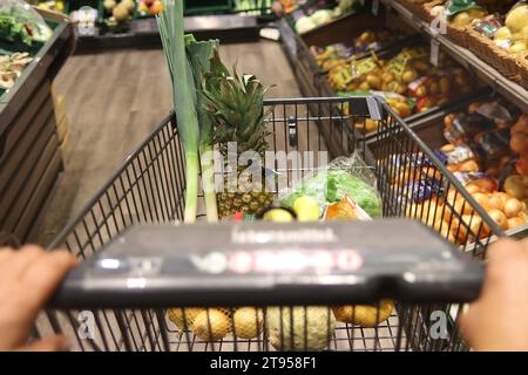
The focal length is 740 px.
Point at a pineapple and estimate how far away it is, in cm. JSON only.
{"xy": [239, 129], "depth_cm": 140.8}
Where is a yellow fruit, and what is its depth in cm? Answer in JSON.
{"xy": [299, 327], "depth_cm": 117.3}
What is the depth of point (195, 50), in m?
1.401
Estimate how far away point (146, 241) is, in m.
0.842
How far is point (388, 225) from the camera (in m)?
0.847
